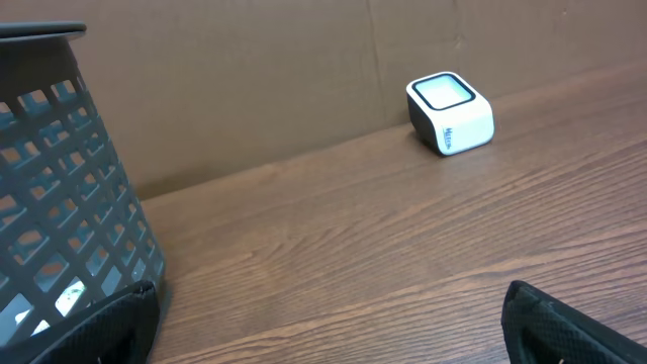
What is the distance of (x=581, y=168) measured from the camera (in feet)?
1.255

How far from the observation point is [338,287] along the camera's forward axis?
0.323 meters

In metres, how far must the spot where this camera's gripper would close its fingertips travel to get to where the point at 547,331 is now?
0.055

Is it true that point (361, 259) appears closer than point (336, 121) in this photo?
Yes

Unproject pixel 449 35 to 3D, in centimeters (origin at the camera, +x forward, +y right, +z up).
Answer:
(57.3, 21.9, 25.9)

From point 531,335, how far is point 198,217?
509mm

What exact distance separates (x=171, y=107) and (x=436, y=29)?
48.7 centimetres

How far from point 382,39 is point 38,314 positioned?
0.564 metres

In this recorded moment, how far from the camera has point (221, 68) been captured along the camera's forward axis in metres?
0.564

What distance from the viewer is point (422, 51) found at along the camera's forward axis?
580 mm

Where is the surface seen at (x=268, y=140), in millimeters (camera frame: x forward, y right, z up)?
(632, -107, 83)

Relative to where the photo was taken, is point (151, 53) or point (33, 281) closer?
point (33, 281)

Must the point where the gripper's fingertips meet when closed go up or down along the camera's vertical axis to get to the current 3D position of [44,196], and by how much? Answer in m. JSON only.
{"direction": "up", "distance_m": 0.025}

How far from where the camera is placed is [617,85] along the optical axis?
1.780 ft

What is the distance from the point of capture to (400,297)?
29.5 cm

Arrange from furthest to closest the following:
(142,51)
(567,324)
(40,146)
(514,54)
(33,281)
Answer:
1. (514,54)
2. (142,51)
3. (40,146)
4. (33,281)
5. (567,324)

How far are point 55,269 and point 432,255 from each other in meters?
0.306

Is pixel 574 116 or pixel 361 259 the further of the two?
pixel 574 116

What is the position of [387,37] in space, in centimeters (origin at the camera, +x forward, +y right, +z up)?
(56.5, 10.9, 25.1)

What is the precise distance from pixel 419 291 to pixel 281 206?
0.809 ft

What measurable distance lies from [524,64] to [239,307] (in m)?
0.639

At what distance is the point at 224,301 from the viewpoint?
13.64 inches

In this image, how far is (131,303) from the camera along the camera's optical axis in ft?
0.275

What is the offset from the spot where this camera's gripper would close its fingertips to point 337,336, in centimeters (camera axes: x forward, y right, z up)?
(18.3, 1.2, -9.6)

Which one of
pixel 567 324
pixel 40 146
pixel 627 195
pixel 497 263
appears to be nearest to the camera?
pixel 567 324

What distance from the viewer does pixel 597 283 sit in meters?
0.258

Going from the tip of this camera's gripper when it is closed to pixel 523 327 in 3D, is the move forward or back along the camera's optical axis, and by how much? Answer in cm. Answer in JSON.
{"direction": "back", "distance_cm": 1.8}
